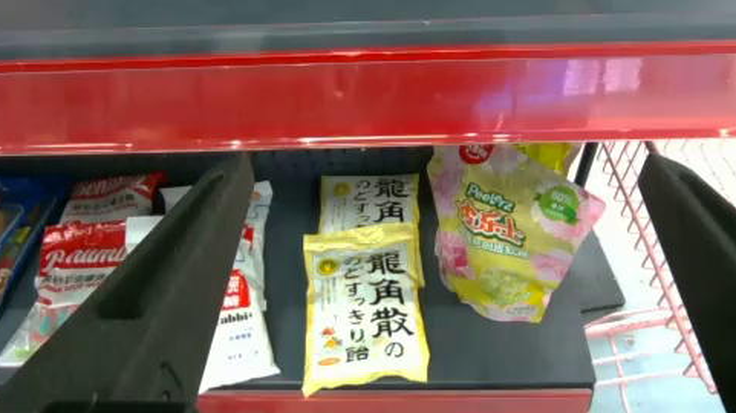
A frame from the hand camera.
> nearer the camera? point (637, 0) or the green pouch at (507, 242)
Going with point (637, 0).
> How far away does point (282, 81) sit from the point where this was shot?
The camera is 20.4 cm from point (282, 81).
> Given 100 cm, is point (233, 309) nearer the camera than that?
yes
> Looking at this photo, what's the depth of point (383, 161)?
The depth is 63.9 cm.
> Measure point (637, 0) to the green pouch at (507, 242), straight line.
Looks like 28.3 cm.
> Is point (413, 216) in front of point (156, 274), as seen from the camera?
no
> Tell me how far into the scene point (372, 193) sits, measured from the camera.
It's about 62.3 cm away.
